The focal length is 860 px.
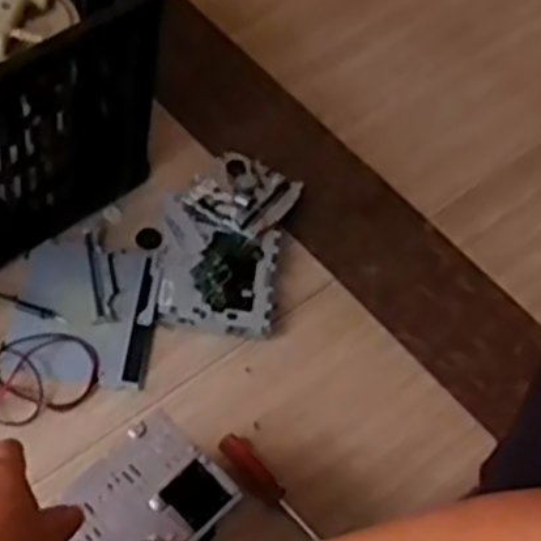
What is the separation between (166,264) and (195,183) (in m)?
0.127

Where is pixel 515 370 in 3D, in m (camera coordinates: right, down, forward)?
(0.275, 0.117, 1.027)

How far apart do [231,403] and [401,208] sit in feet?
1.164

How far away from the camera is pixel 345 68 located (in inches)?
55.18

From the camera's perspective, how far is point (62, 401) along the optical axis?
0.887m

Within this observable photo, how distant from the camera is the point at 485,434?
0.962 m

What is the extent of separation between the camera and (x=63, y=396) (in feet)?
2.925

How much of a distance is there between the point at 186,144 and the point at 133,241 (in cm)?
17.2

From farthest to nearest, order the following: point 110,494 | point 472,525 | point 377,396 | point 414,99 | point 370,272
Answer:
point 414,99
point 370,272
point 377,396
point 110,494
point 472,525

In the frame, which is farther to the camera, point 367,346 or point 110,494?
point 367,346

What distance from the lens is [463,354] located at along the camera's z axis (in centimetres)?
102.3

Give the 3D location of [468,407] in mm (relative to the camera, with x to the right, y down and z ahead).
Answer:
(216, 153, 984)

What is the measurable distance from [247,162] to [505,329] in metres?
0.369

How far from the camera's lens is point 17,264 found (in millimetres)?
984

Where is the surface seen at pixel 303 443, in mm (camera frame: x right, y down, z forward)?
(35, 182, 904)

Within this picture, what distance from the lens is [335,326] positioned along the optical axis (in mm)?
1002

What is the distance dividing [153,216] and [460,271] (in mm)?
373

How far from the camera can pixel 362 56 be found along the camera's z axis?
140.4cm

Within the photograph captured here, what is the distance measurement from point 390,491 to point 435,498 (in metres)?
0.049

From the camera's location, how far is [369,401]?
942 mm

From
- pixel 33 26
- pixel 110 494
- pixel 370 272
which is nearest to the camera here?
pixel 110 494

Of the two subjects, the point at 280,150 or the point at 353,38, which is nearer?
the point at 280,150

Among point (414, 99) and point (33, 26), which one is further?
point (414, 99)
